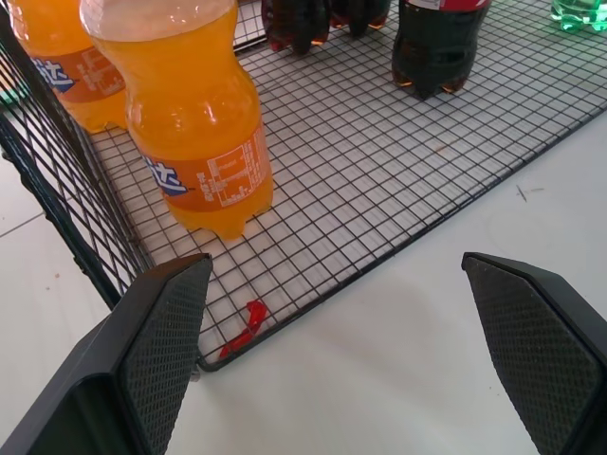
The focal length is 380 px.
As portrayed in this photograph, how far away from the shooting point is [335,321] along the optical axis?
18.4 centimetres

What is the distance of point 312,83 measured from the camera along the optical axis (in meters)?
0.317

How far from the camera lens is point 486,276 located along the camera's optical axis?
92 millimetres

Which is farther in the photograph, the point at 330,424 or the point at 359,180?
the point at 359,180

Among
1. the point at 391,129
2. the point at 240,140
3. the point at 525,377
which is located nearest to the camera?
the point at 525,377

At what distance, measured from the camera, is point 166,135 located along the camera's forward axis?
16.3 cm

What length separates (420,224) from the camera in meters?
0.217

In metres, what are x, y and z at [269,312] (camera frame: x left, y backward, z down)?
(0.017, -0.189, 0.042)

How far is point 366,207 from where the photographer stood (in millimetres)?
228

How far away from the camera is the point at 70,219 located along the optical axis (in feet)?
0.344

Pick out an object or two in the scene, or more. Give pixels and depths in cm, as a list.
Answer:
- orange-drink bottle (190, 123): 16.0 cm

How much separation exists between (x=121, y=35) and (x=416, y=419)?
18.5cm

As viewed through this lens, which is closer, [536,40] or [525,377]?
[525,377]

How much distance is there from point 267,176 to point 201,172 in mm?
45

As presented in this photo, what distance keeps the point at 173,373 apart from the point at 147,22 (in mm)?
120

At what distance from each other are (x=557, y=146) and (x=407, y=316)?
16.7cm

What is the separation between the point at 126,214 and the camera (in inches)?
9.37

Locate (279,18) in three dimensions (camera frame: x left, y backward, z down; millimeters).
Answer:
(20, -316, -179)
